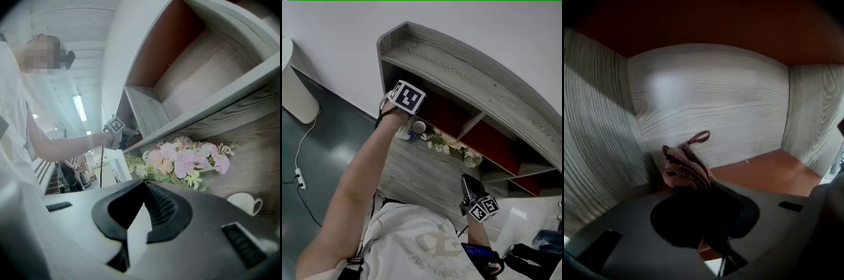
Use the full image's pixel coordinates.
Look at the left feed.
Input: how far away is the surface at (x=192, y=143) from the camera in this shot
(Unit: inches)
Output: 7.6 in.
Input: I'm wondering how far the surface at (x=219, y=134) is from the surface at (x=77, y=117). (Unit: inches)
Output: 138.9 in.
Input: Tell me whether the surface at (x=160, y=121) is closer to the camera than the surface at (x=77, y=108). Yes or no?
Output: Yes.
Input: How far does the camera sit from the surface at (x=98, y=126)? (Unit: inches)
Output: 149.5 in.
